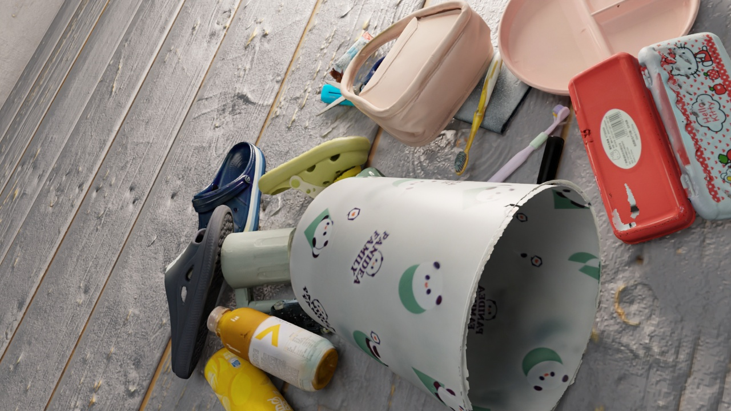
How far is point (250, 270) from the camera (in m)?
0.722
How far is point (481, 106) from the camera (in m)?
0.677
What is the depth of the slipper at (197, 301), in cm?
78.0
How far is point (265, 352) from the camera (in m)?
0.659
